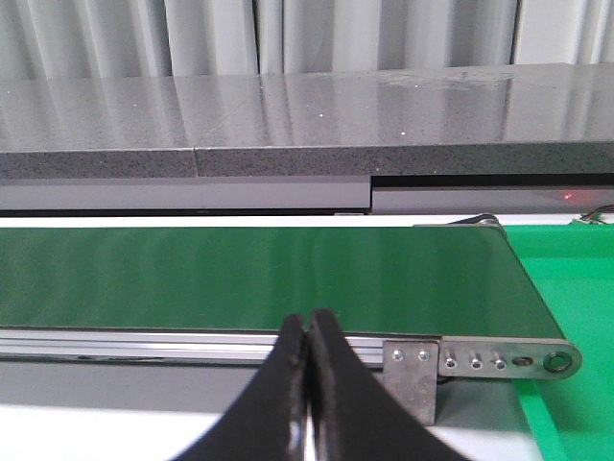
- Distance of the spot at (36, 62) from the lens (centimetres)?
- 127.6 centimetres
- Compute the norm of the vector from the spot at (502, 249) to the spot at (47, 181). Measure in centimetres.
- 57.1 centimetres
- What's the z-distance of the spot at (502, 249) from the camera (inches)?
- 15.1 inches
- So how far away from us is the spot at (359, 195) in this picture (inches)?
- 24.2 inches
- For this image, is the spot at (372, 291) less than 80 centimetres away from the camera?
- Yep
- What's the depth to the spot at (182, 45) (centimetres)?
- 118.1 centimetres
